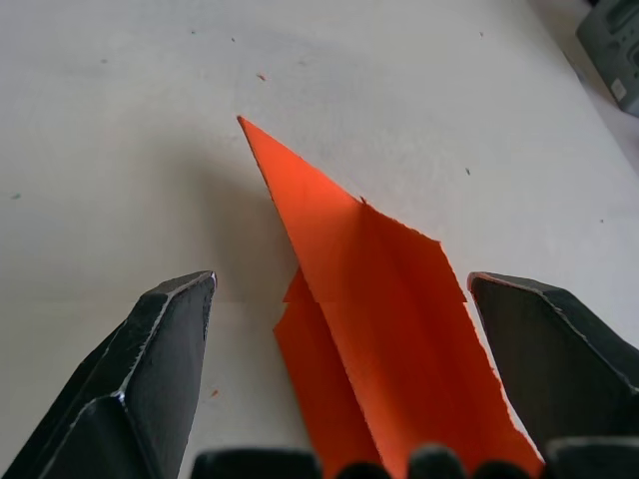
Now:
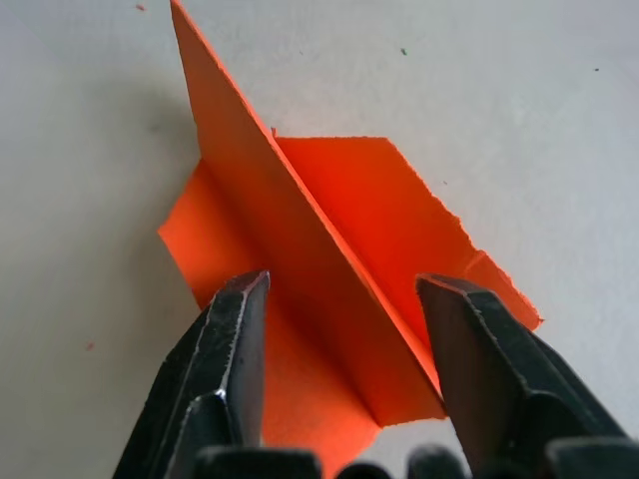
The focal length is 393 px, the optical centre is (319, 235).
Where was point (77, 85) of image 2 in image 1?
[197, 124]
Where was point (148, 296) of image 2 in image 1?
[257, 345]
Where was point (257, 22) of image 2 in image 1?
[353, 110]
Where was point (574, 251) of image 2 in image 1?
hidden
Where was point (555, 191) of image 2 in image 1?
hidden
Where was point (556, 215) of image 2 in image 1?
hidden
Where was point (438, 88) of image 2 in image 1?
[491, 203]
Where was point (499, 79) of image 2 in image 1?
[535, 207]
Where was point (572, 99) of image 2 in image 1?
[585, 236]
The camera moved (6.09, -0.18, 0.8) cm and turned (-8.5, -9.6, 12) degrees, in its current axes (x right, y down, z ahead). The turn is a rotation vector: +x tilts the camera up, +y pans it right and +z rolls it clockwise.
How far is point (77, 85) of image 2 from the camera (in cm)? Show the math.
In image 1: (197, 124)
Lens distortion: small
With the camera's turn undone = (197, 124) rotated by (8.5, 9.6, -12) degrees = (235, 86)
Parallax in x = 235 - 77 = 158 px
Pixels from centre = 235 - 319 = -84 px
Depth = (focal length * move right - pixels from centre * move ahead) / parallax = (393 * 6.09 - (-84) * 0.8) / 158 = (2393.37 - (-67.2)) / 158 = 2460.57 / 158 = 15.6 cm
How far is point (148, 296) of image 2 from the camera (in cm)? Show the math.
In image 1: (257, 345)
Lens distortion: small
With the camera's turn undone = (257, 345) rotated by (8.5, 9.6, -12) degrees = (341, 287)
Parallax in x = 341 - 148 = 193 px
Pixels from centre = 341 - 319 = 22 px
Depth = (focal length * move right - pixels from centre * move ahead) / parallax = (393 * 6.09 - 22 * 0.8) / 193 = (2393.37 - 17.6) / 193 = 2375.77 / 193 = 12.3 cm
